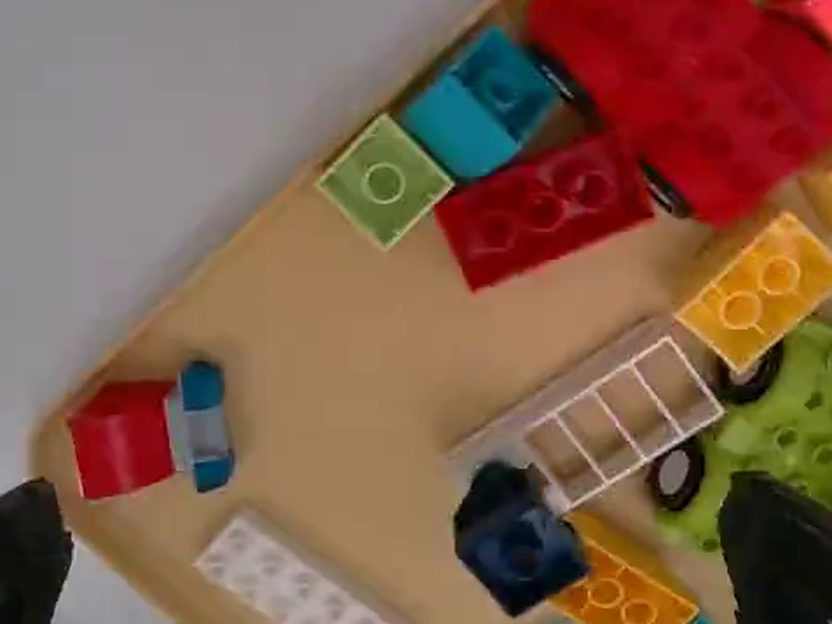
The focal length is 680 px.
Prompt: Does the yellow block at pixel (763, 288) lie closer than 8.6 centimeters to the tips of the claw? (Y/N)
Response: N

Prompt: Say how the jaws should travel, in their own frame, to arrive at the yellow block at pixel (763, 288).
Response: 12.2 centimeters to the right, then 3.3 centimeters down, then 12.8 centimeters forward

